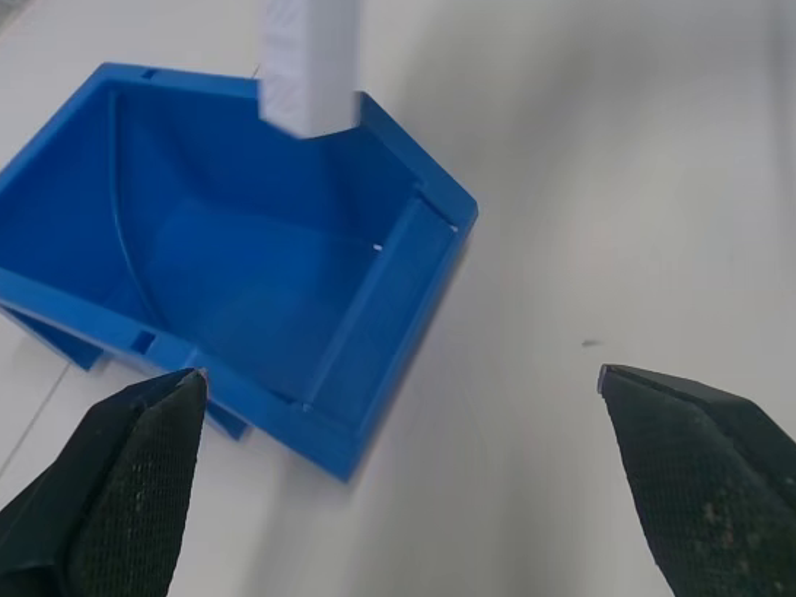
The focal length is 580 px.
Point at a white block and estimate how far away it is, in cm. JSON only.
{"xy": [309, 62], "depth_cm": 15.7}
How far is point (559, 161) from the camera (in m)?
0.271
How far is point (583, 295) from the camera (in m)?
0.234
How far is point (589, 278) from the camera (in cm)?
23.8
